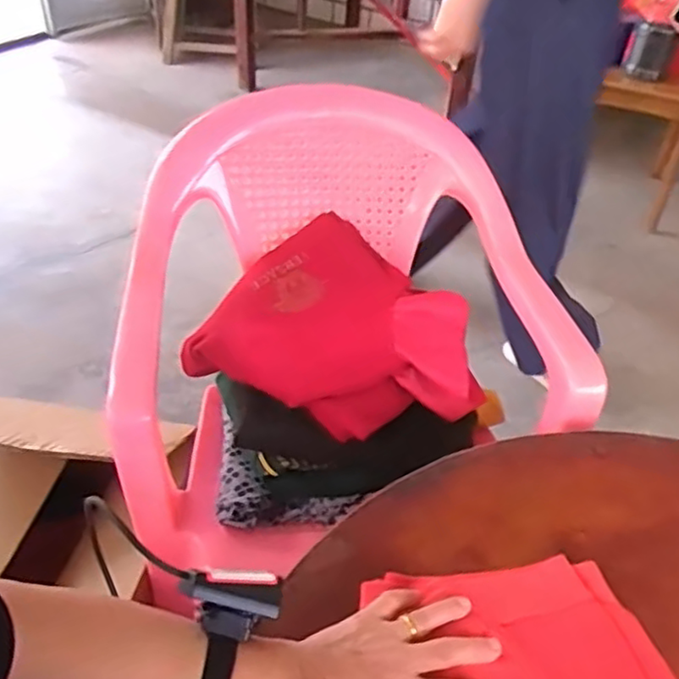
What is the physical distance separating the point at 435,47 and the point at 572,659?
83.0 cm

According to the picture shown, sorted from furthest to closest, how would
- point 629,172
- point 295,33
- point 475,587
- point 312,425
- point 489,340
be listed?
1. point 295,33
2. point 629,172
3. point 489,340
4. point 312,425
5. point 475,587

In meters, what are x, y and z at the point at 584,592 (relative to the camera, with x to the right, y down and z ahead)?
(0.206, 0.212, 0.559)

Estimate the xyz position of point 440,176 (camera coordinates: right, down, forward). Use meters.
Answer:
(0.137, -0.221, 0.902)

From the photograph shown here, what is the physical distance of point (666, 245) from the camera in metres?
1.91

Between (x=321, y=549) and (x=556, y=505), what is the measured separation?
0.741 feet

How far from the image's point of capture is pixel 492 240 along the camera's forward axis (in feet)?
2.95

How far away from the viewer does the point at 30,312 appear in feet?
4.92

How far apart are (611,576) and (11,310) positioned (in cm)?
134.4

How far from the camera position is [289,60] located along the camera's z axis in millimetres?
2475

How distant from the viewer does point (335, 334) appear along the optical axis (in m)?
0.80

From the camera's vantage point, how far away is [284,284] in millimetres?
853

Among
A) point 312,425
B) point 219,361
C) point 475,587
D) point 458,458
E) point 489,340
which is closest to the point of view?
point 475,587

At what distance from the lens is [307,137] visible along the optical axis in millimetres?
882

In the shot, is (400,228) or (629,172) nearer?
(400,228)

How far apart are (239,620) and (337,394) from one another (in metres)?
0.34

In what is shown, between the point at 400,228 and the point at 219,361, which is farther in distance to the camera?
the point at 400,228

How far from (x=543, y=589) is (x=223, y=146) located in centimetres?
62.8

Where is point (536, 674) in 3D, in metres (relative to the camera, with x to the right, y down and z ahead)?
(0.151, 0.257, 0.511)

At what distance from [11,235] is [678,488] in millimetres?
1633

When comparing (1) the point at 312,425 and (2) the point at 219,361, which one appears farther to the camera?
(2) the point at 219,361

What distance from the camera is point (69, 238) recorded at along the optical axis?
180.6cm

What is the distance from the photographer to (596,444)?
690 millimetres
